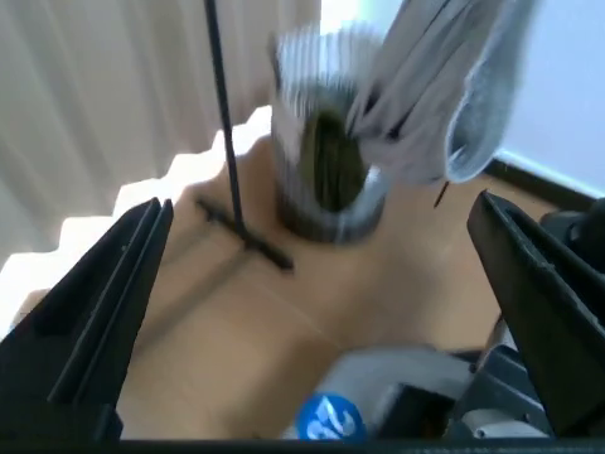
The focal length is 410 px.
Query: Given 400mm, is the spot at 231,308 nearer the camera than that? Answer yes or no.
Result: no
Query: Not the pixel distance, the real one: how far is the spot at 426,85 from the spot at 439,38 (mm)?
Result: 64
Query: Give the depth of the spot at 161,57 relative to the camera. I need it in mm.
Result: 1075
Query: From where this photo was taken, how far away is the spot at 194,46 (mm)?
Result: 1134
